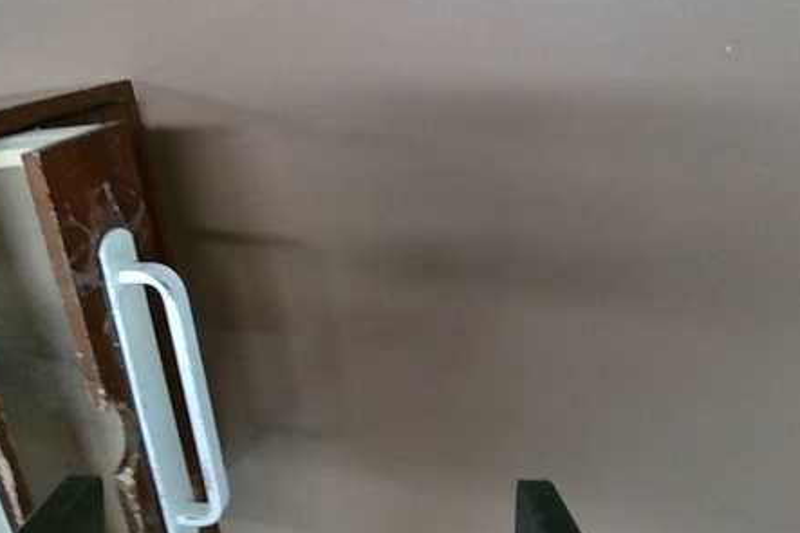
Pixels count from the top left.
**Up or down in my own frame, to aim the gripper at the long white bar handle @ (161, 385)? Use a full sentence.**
To aim directly at the long white bar handle @ (161, 385), the end effector must shift, in its own frame, down.

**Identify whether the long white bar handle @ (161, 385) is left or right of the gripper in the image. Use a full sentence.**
Horizontally, the long white bar handle @ (161, 385) is offset from the gripper to the left.

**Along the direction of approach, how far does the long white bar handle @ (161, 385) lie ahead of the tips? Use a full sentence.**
The forward distance from the fingertips along the gripper's pointing direction to the long white bar handle @ (161, 385) is 0.239 m.

